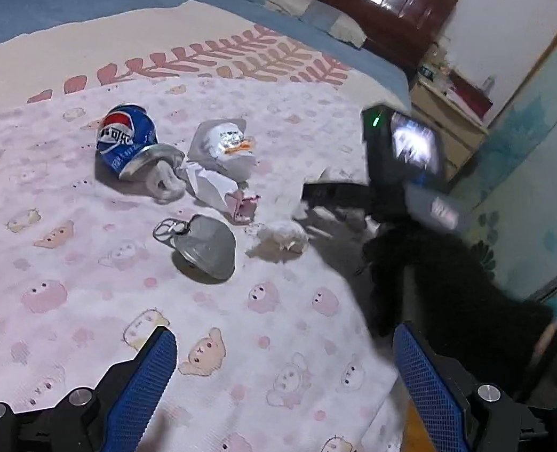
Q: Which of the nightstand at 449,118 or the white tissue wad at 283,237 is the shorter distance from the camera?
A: The white tissue wad.
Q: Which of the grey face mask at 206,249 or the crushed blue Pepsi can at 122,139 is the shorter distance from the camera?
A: The grey face mask.
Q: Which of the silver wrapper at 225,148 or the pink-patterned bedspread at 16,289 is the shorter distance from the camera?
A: The pink-patterned bedspread.
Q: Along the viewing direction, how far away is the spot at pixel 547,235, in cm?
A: 85.8 centimetres.
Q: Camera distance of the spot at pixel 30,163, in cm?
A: 24.8 centimetres.
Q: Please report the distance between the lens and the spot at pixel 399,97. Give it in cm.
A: 111.2 centimetres.
